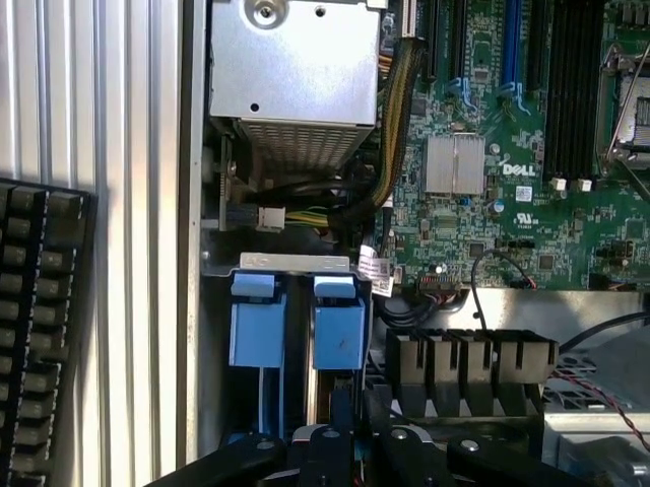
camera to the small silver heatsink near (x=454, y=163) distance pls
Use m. 0.292 m.
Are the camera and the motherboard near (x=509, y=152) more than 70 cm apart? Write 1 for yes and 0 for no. 0
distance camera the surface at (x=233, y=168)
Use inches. 6.9 in.
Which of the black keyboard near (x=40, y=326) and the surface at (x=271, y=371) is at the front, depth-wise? The surface at (x=271, y=371).
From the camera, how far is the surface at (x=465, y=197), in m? 0.301 m.
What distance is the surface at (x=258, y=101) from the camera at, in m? 0.147 m.
